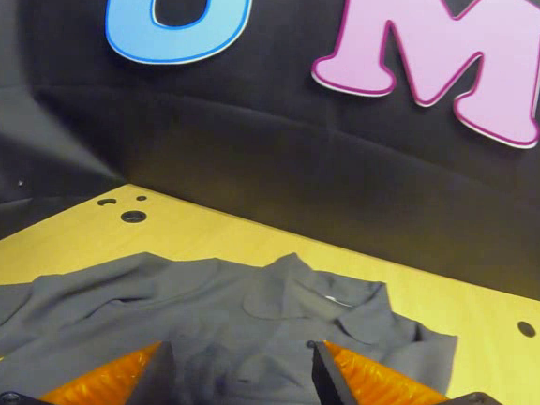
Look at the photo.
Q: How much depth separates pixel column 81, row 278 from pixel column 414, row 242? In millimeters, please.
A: 199 millimeters
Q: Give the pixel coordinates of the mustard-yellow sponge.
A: no mustard-yellow sponge in this image
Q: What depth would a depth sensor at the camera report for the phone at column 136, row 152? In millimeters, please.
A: no phone in view
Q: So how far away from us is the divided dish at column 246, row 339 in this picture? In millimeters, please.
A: divided dish not found
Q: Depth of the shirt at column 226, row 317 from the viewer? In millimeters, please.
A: 349 millimeters
